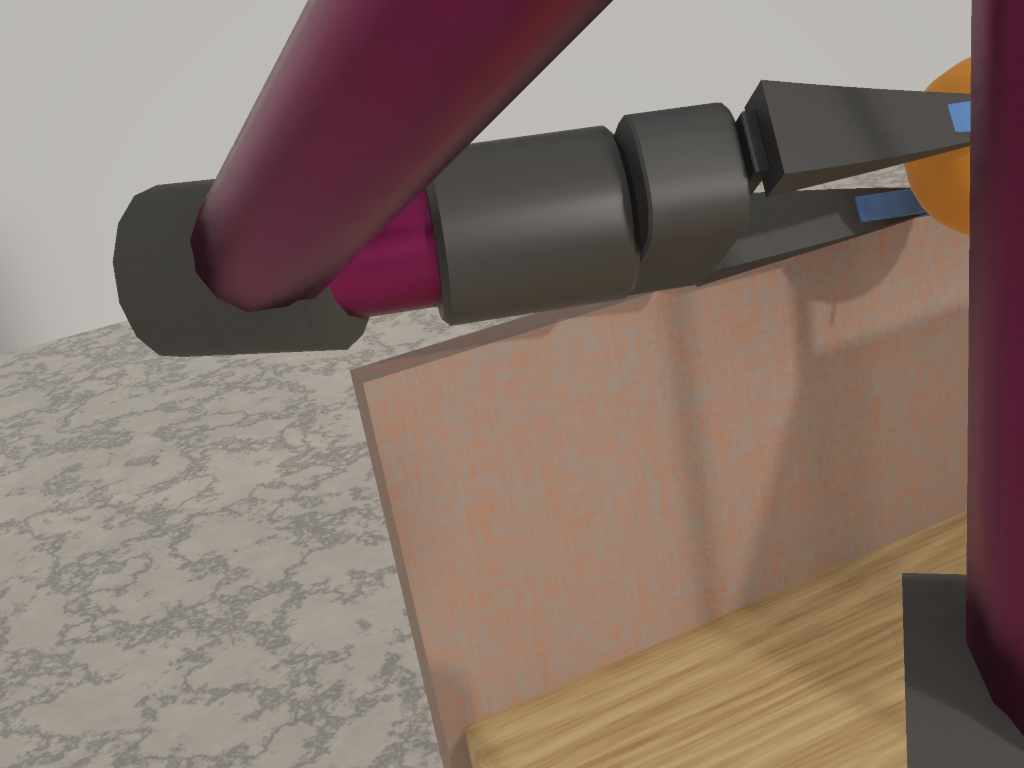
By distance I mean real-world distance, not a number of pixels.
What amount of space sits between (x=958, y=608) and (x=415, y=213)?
0.259 m

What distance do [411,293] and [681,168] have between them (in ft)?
0.362

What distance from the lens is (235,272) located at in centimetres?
37.3

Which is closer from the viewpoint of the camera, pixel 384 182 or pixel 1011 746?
pixel 1011 746

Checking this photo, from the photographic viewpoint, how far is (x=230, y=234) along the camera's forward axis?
356 millimetres

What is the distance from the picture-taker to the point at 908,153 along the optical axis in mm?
407

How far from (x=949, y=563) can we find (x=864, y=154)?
0.968ft

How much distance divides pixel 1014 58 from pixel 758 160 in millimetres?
273

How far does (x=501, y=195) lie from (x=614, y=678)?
0.893 feet

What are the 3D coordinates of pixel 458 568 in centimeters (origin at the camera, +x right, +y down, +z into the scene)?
(-2.5, 8.6, 52.1)

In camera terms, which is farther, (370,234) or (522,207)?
(522,207)

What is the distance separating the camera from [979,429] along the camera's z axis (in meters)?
0.172

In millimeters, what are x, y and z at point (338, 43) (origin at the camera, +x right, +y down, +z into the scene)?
(-38, -74, 244)

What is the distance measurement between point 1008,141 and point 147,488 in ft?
9.563

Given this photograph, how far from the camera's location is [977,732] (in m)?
0.194

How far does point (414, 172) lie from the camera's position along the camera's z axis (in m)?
0.281

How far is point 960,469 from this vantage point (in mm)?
640

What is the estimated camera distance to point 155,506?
2.757 metres

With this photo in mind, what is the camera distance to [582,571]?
55.1cm

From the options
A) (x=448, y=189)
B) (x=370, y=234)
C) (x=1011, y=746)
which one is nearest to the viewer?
(x=1011, y=746)

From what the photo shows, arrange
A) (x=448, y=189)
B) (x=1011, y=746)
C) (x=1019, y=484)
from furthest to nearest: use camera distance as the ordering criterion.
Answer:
(x=448, y=189), (x=1011, y=746), (x=1019, y=484)

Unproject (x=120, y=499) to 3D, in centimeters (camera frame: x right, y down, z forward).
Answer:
(-98.9, 29.2, 282.8)

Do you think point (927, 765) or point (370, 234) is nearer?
point (927, 765)
